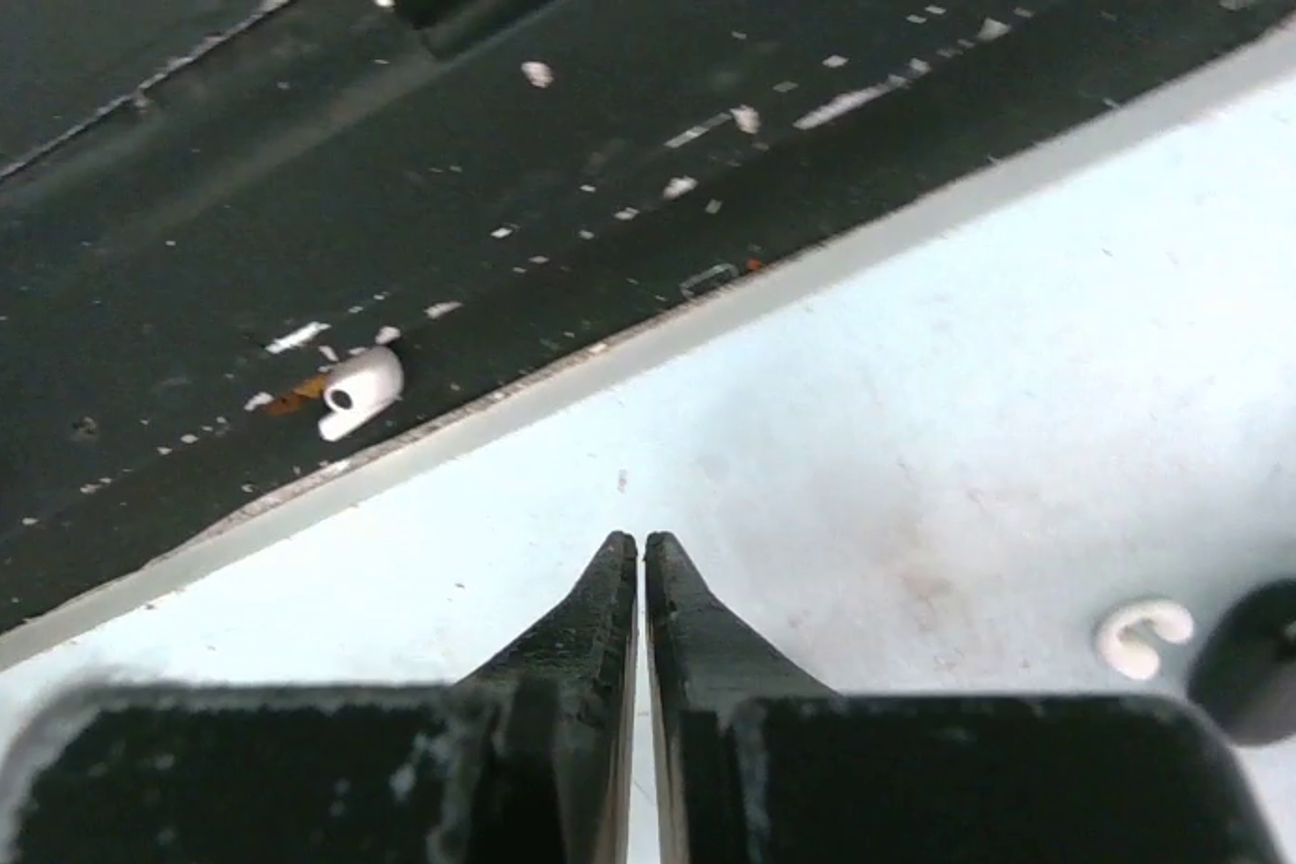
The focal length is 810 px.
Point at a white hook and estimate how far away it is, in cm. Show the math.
Pixel: (1141, 636)
Edge pixels: (1110, 667), (1175, 602)
Size in pixels = √((1175 − 1110)² + (667 − 602)²) = 92 px
Real size ≈ 2.8 cm
Distance = focal length × real size ÷ size in pixels = 810 × 2.8 ÷ 92 = 24.7 cm
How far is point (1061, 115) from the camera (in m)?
0.166
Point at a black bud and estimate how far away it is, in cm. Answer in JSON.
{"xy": [1281, 646], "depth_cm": 23.5}
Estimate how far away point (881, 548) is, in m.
0.222
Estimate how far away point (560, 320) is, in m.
0.187
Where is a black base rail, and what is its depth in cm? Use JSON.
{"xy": [216, 281], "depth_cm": 15.7}
